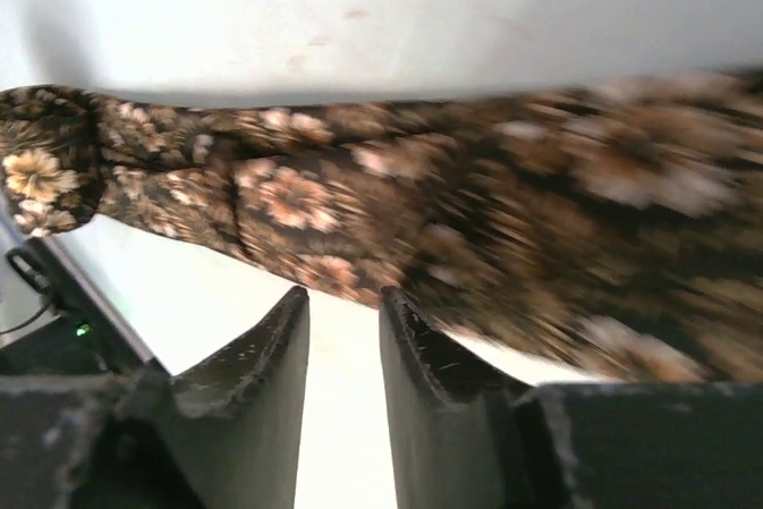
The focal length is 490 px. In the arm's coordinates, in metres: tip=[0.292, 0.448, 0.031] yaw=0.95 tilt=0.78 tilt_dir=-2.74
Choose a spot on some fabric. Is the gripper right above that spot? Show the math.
Fabric: pixel (588, 219)
Going straight down, the gripper lands at: (363, 281)
Gap right in the image ≈ 0.061 m
Gap up in the image ≈ 0.042 m
Image right, in the arm's axes = (cos(yaw), sin(yaw)) = (cos(0.95), sin(0.95)) = (0.582, 0.813)
Image up, in the arm's axes = (-sin(yaw), cos(yaw)) = (-0.813, 0.582)
Move = gap right × image right + gap up × image up = 0.061 × (0.582, 0.813) + 0.042 × (-0.813, 0.582) = (0.001, 0.074) m
Goal = tip + move = (0.292, 0.448) + (0.001, 0.074) = (0.293, 0.522) m
Distance to move = √(0.001² + 0.074²) = 0.074 m
Lined up (within 0.02 m)? 0.074 ≥ 0.02, so no
